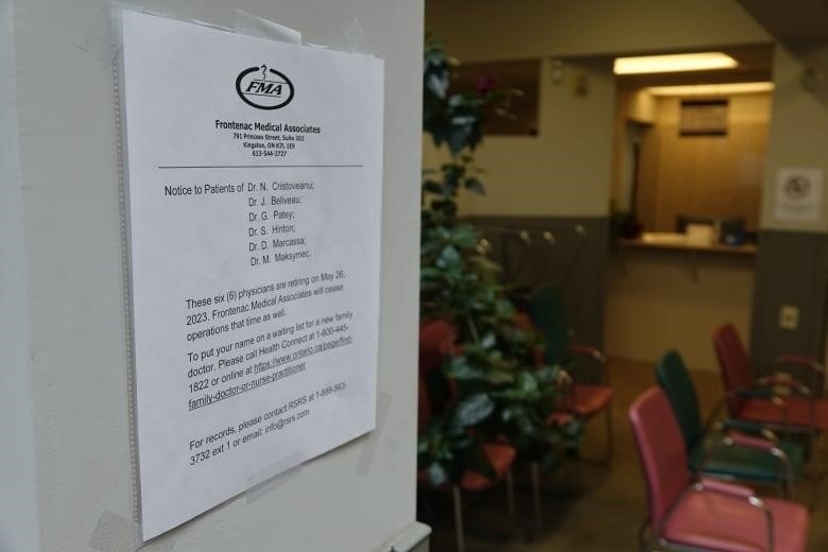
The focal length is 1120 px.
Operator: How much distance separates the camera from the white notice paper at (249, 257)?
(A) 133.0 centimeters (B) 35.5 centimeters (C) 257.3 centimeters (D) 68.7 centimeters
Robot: D
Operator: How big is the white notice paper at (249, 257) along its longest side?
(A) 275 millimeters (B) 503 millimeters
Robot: A
